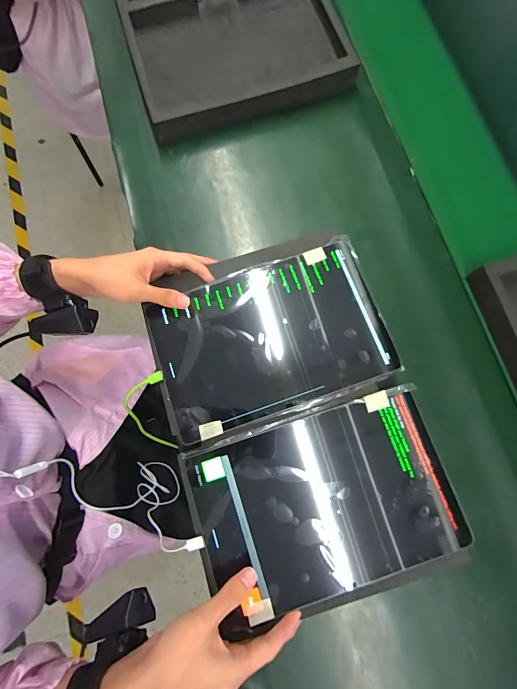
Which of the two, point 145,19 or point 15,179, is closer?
point 145,19

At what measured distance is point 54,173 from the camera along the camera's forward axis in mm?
1333

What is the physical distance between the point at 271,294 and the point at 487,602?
399mm

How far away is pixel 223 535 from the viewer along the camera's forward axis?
0.336 metres

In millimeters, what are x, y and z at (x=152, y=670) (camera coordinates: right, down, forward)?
(-84, 258, 262)

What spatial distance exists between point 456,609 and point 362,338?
0.299m

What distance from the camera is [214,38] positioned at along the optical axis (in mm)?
505

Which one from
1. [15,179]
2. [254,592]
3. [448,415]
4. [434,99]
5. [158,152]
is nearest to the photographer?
[254,592]

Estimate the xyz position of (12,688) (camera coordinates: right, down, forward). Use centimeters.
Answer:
(-21.5, 30.0, 28.9)

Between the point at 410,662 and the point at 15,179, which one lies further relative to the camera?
the point at 15,179

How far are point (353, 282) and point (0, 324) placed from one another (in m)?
0.421

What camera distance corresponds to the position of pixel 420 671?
332 millimetres

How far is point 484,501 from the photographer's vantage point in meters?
0.368

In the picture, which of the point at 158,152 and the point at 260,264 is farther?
the point at 158,152

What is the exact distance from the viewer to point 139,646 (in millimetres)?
299

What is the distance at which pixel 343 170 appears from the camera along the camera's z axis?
0.462 meters

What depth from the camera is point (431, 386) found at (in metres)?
0.390

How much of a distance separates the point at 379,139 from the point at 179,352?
15.90 inches

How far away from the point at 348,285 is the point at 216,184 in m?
0.239

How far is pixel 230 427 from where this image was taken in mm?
357

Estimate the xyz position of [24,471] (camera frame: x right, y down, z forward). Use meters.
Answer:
(-0.189, 0.102, 0.267)

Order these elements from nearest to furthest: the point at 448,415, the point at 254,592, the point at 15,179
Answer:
the point at 254,592
the point at 448,415
the point at 15,179

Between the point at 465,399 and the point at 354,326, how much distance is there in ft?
0.513
